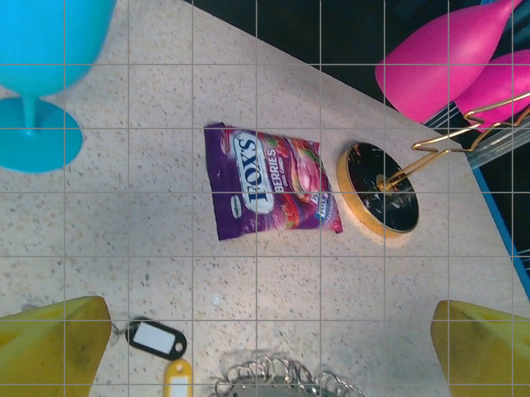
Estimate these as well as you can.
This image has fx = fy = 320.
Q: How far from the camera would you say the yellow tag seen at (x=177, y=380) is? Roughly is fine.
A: 10 in.
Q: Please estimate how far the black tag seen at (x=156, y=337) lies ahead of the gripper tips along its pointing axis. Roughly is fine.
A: 4 in.
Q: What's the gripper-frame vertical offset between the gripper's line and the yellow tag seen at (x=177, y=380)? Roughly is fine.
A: Down: 6 in.
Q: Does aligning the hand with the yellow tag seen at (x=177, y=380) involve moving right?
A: No.
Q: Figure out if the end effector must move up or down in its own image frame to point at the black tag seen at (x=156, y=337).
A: Down.
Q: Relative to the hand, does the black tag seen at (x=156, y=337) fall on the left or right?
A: Left.
